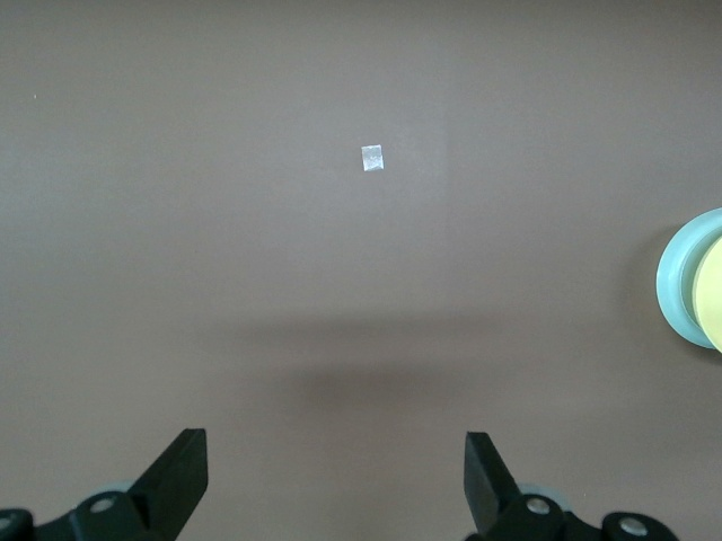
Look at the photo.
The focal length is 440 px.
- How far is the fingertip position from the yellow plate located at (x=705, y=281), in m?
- Approximately 0.398 metres.
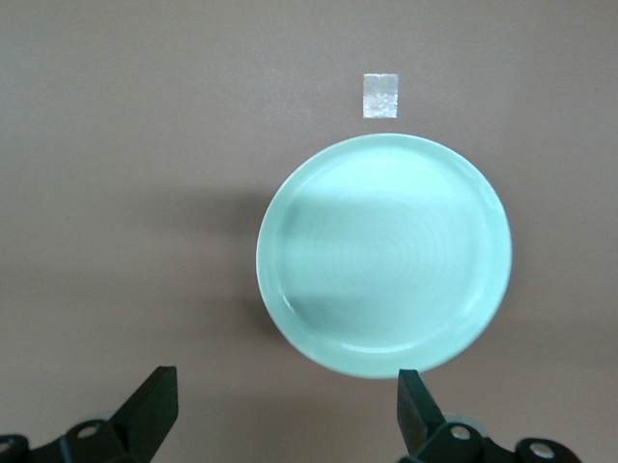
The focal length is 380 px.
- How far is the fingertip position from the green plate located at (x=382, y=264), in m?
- Approximately 0.148 metres.
